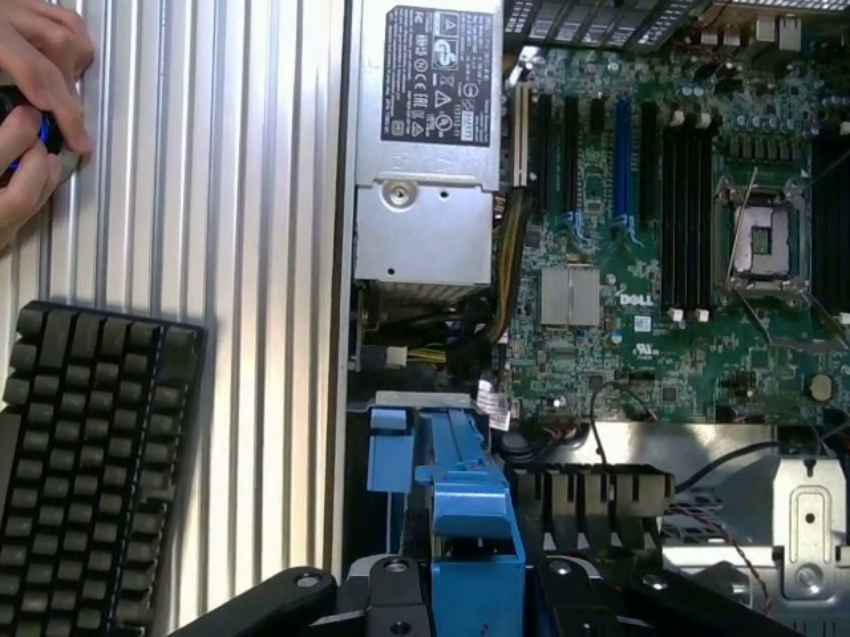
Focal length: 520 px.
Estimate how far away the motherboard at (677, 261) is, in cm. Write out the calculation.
True size: about 28.8 cm
Opposite edges: (677, 420), (679, 46)
Size in pixels = sqrt((679 - 677)^2 + (420 - 46)^2) = 374 px
Distance from the camera = focal length * true size / size in pixels = 520 * 28.8 / 374 = 40.0 cm
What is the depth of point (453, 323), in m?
0.378
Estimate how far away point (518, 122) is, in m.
0.379
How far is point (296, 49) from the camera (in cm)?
39.9
